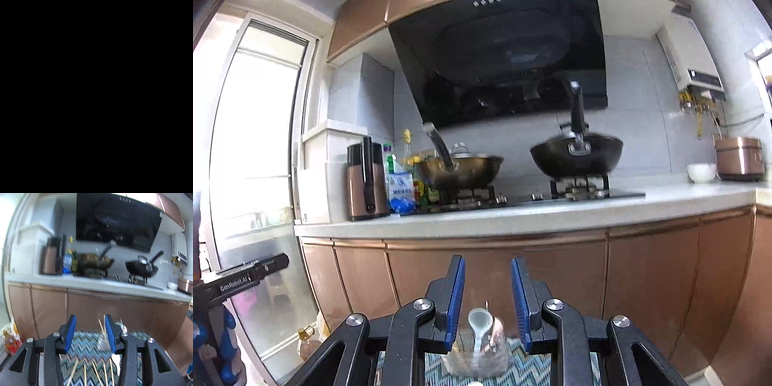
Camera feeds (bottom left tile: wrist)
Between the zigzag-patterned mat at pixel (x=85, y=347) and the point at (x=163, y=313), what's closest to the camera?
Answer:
The zigzag-patterned mat at pixel (x=85, y=347), it seems.
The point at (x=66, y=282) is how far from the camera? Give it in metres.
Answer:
The depth is 0.474 metres.
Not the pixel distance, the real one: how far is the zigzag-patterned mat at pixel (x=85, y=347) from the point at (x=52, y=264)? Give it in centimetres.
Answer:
Roughly 52.7 centimetres.
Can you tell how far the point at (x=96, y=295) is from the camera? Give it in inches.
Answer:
Looks like 19.7 inches.
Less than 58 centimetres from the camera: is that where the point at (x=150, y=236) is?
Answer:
no
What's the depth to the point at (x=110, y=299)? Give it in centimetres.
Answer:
It's 51.2 centimetres away.
